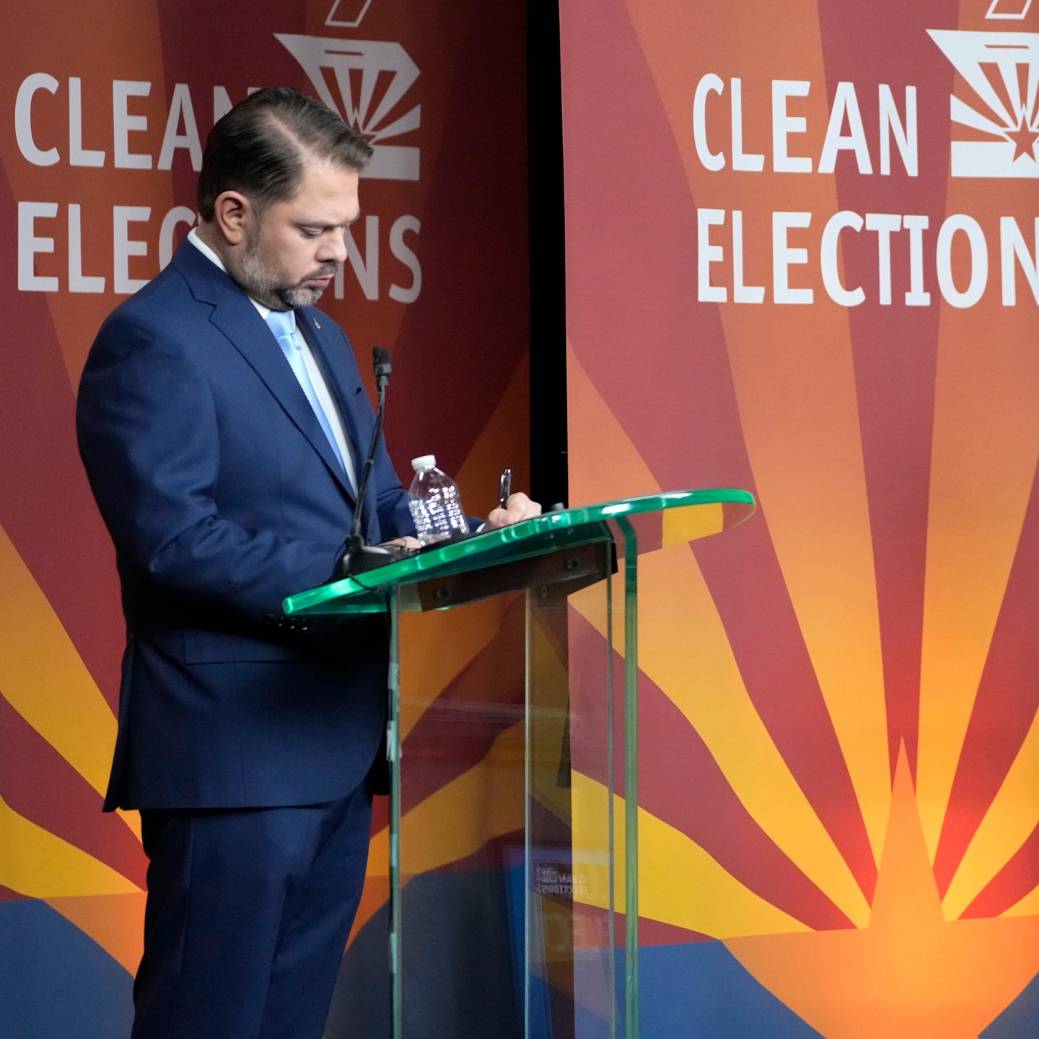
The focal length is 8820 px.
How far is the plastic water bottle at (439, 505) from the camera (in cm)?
1022.4
